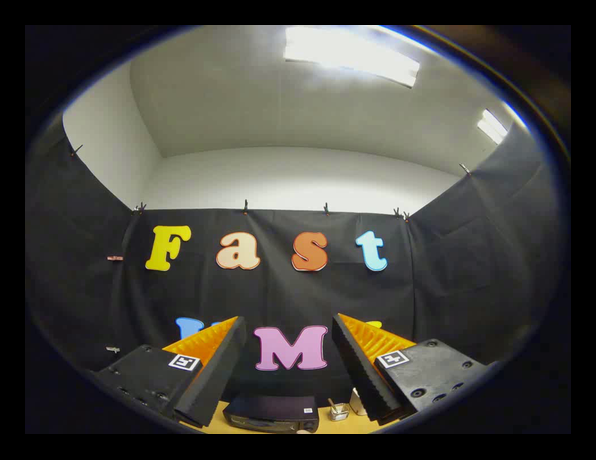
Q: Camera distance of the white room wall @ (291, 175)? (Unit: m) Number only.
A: 1.57
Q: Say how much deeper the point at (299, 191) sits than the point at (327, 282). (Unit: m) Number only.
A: 0.63
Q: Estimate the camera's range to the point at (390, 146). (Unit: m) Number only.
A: 1.77
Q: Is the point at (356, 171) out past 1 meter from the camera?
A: yes
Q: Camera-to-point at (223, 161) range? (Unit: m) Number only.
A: 1.65
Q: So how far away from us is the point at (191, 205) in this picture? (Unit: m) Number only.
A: 1.34
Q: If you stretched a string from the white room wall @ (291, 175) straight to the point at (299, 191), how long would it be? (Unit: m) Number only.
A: 0.23
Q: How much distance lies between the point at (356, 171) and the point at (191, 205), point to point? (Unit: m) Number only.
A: 1.57
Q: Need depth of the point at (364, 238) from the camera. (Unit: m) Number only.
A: 0.98
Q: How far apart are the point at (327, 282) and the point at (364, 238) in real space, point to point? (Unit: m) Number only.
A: 0.36
